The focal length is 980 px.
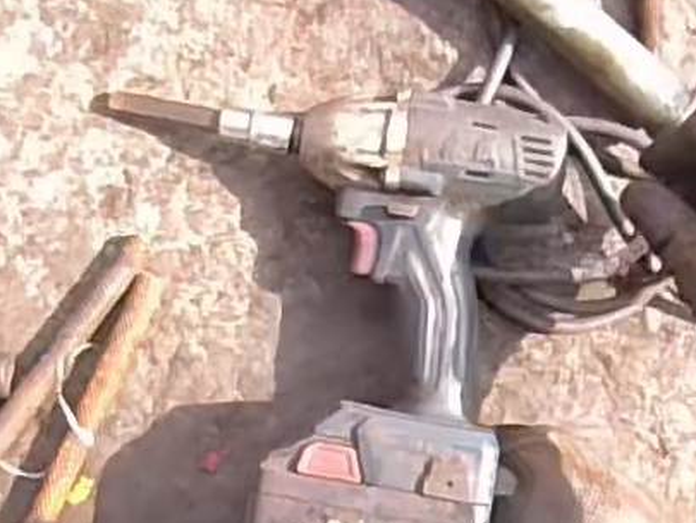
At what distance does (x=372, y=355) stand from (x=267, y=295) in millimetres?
69

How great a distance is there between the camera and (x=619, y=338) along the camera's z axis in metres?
0.563

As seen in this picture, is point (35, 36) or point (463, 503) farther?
point (35, 36)

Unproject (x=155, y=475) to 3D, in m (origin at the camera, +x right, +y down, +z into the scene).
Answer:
(-0.104, 0.116, 0.524)

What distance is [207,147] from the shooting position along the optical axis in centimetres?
54.0

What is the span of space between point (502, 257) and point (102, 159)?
0.750 ft

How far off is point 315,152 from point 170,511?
0.208 m

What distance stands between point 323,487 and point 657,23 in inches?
12.51

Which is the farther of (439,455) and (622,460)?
(622,460)

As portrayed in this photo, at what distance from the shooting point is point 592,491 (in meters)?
0.524

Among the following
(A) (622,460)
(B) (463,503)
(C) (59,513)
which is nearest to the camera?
(B) (463,503)

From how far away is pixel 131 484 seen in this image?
1.713 feet

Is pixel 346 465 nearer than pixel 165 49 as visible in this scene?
Yes

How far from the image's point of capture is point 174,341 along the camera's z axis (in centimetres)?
53.2

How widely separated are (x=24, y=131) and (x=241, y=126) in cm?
11.8

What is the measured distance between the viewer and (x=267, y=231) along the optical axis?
0.541 meters

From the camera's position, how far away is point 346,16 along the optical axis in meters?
0.549

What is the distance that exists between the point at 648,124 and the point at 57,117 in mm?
319

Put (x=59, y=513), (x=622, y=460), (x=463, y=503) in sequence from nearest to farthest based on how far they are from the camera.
(x=463, y=503) → (x=59, y=513) → (x=622, y=460)

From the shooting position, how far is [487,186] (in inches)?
19.02

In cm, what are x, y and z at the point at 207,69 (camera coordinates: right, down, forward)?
(-7.7, -10.5, 53.8)

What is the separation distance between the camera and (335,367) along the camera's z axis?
0.548 metres

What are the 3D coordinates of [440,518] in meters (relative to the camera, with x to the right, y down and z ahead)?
(0.044, 0.121, 0.456)
